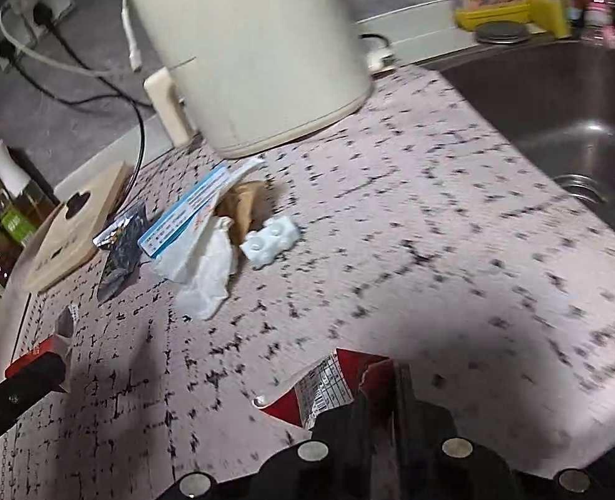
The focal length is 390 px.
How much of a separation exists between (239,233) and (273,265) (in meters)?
0.038

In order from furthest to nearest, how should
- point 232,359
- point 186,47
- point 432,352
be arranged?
point 186,47, point 232,359, point 432,352

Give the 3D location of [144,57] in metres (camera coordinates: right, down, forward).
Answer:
(-0.269, -0.303, 0.515)

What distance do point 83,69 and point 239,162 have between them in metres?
0.364

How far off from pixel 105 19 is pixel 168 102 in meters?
0.220

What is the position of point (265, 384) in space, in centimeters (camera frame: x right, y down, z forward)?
(-2.7, 8.1, 22.5)

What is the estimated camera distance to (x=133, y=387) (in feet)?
0.887

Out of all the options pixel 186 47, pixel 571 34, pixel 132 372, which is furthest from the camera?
pixel 571 34

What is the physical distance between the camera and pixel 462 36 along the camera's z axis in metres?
0.480

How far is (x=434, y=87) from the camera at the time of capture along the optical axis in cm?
35.5

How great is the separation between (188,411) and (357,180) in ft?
0.734

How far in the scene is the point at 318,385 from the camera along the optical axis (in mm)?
142

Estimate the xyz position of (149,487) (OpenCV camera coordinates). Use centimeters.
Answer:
(-11.4, 15.2, 20.6)

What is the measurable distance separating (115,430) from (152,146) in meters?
0.478

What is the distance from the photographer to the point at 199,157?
1.602 ft

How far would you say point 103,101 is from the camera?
21.60 inches

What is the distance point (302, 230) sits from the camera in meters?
0.306

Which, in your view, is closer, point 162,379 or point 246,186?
point 162,379

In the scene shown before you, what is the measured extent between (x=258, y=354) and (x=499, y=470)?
198 mm

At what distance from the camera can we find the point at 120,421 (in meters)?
0.253

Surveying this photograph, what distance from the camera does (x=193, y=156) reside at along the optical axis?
1.649 feet

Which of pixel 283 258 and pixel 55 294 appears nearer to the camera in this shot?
pixel 283 258

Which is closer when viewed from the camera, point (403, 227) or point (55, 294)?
point (403, 227)
